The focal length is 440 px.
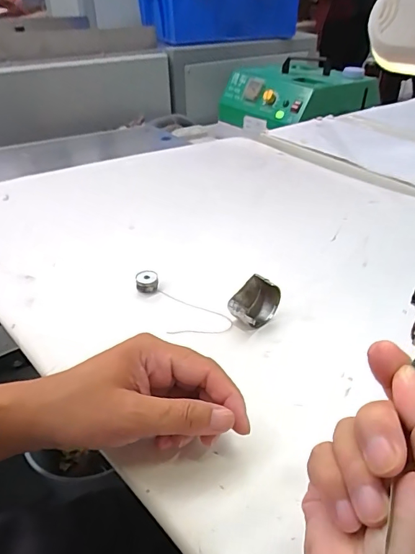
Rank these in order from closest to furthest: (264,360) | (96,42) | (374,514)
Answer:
(374,514)
(264,360)
(96,42)

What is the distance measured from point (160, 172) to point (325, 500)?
0.63 metres

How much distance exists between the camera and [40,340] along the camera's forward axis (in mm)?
403

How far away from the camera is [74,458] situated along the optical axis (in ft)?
3.22

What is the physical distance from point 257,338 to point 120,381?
0.536ft

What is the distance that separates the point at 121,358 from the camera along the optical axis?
273mm

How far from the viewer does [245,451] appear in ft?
0.97

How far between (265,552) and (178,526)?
0.05 m

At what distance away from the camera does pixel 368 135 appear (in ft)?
3.30

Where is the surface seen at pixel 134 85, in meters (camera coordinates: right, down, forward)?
(-0.199, -0.524, 1.328)

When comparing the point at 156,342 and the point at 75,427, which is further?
the point at 156,342

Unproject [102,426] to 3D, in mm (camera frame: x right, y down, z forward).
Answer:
(-62, 89, 254)

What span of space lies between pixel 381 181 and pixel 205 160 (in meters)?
0.31

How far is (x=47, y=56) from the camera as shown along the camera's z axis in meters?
1.20

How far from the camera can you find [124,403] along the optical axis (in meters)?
0.26

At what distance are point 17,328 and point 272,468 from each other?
0.873 feet

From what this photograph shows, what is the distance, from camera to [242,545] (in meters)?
0.24

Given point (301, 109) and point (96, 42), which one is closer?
point (301, 109)

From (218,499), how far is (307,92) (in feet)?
3.64

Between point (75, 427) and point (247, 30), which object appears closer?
point (75, 427)

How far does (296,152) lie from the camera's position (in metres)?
0.86

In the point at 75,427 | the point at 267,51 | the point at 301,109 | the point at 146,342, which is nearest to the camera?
the point at 75,427

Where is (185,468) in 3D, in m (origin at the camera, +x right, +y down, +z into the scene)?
(-0.015, 0.129, 0.284)
